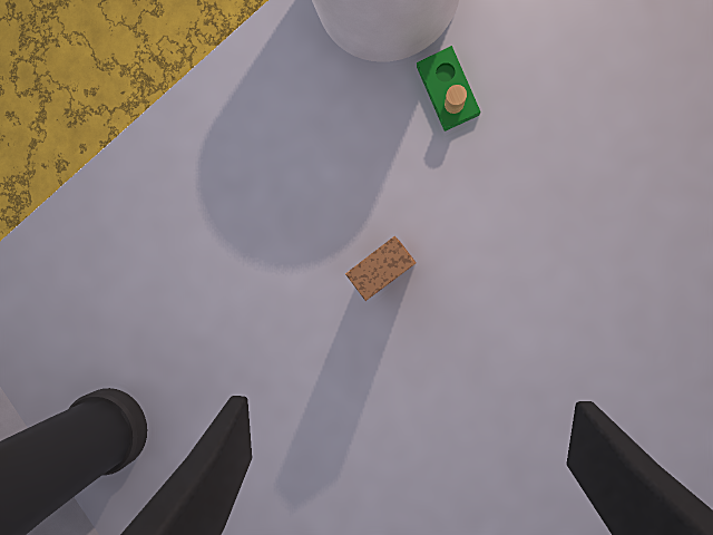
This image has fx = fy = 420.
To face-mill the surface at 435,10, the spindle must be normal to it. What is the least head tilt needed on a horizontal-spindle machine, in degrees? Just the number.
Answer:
1
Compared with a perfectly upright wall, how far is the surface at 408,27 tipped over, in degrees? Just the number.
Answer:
1
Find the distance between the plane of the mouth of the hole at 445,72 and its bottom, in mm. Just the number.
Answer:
5
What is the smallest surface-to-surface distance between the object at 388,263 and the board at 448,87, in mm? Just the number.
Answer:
116
